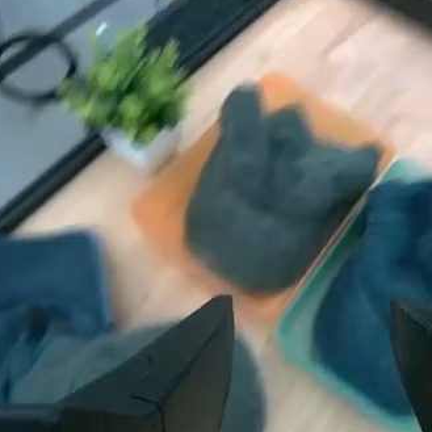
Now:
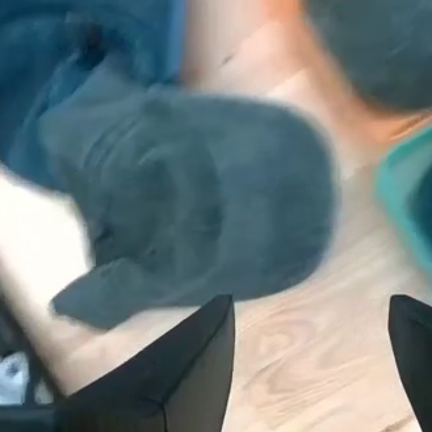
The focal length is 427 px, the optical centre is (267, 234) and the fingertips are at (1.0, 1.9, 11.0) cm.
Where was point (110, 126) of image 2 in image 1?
[76, 375]
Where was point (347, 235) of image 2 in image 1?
[276, 395]
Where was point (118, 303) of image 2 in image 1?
out of view
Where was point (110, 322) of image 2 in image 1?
out of view
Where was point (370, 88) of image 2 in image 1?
[252, 284]
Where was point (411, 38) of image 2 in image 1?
[266, 245]
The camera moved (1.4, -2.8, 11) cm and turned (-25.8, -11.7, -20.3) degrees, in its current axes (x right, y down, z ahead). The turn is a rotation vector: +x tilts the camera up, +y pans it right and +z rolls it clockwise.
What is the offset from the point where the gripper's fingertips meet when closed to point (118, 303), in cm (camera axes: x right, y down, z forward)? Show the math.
Match in image 1: out of view, so can't triangulate
Estimated depth ≈ 31.4 cm
Right of the camera = (x - centre x) * depth / focal length = (118 - 267) * 31.4 / 427 = -11.0 cm
Down from the camera = (y - centre y) * depth / focal length = (303 - 234) * 31.4 / 427 = 5.1 cm
From the fingertips = (right, down, depth) - fingertips = (-11.0, 5.1, 31.4) - (1.0, 1.9, 11.0) = (-12.0, 3.2, 20.4) cm
Between the fingers? no
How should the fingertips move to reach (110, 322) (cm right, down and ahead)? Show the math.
Match in image 1: out of view, so can't triangulate
Estimated depth ≈ 33.6 cm
Right of the camera = (x - centre x) * depth / focal length = (110 - 267) * 33.6 / 427 = -12.4 cm
Down from the camera = (y - centre y) * depth / focal length = (322 - 234) * 33.6 / 427 = 6.9 cm
From the fingertips = (right, down, depth) - fingertips = (-12.4, 6.9, 33.6) - (1.0, 1.9, 11.0) = (-13.4, 5.0, 22.6) cm
Between the fingers? no
